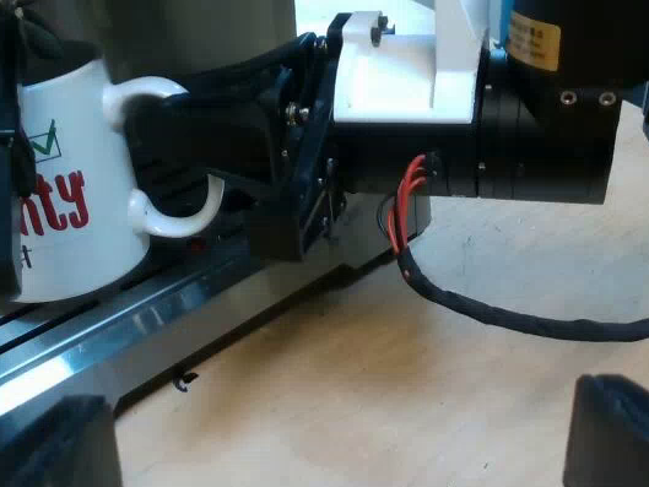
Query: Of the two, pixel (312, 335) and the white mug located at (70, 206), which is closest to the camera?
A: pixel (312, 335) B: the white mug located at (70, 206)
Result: B
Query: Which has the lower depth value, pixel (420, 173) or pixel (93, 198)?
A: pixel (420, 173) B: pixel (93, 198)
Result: A
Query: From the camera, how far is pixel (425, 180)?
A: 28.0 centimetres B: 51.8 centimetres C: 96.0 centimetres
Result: A
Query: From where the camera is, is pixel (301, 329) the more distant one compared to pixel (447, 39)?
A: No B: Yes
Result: B
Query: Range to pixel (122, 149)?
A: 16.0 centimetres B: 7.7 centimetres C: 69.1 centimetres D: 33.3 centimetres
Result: D
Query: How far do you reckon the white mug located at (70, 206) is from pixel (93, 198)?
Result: 1.1 centimetres
